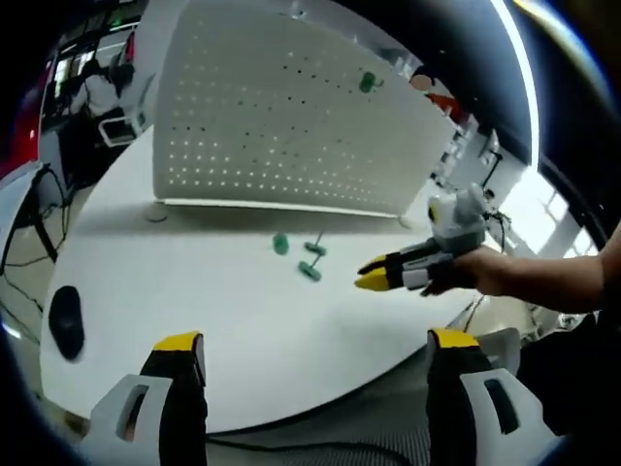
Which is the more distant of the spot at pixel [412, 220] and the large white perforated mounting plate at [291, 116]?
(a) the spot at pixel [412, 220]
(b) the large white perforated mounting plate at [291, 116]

a

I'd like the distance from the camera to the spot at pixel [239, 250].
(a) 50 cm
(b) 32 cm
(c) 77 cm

b

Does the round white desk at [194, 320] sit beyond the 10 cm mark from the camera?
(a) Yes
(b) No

a

